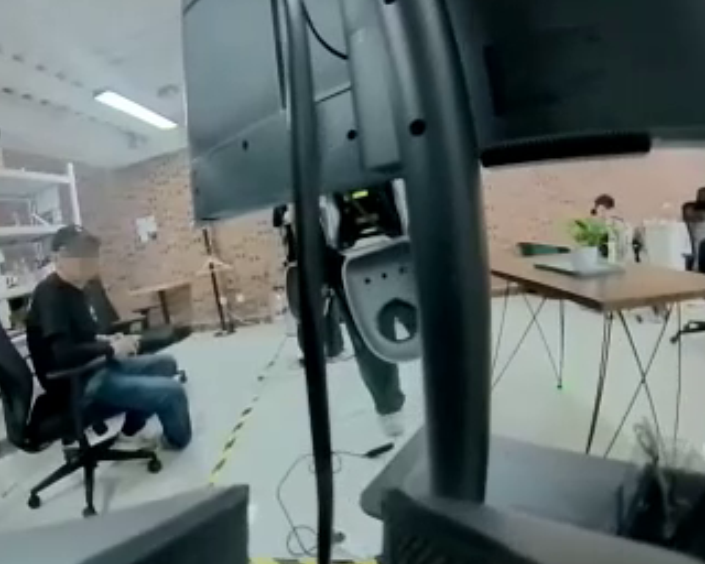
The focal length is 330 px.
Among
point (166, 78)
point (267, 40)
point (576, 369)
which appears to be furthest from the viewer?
point (166, 78)

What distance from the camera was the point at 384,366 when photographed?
1.47m

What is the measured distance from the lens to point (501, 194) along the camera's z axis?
12.329 ft

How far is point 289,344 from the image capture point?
122.71 inches

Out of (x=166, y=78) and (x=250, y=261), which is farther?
(x=250, y=261)

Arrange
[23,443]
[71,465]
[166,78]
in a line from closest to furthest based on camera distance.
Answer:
1. [23,443]
2. [71,465]
3. [166,78]

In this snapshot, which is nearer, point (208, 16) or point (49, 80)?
point (208, 16)

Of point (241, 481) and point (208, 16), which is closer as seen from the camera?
point (208, 16)

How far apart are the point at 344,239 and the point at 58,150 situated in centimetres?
383.7

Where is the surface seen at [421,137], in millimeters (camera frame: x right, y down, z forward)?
(42, -86, 193)

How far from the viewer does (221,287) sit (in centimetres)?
390.0

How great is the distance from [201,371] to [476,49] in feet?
9.77

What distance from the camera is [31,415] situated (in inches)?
37.27

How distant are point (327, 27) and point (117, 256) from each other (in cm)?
482.9

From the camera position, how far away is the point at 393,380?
4.898ft

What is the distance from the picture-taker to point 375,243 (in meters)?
1.20

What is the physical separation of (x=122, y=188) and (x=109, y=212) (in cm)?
40.0

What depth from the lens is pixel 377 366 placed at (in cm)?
147.2

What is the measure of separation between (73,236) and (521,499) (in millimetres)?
1677

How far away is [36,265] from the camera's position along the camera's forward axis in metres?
2.11

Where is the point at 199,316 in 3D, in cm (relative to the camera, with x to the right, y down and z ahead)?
(-196.1, 41.8, 395.9)

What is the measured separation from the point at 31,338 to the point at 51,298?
7.82 inches

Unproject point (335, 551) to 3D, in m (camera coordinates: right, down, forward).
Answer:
(-0.033, 0.856, 0.859)
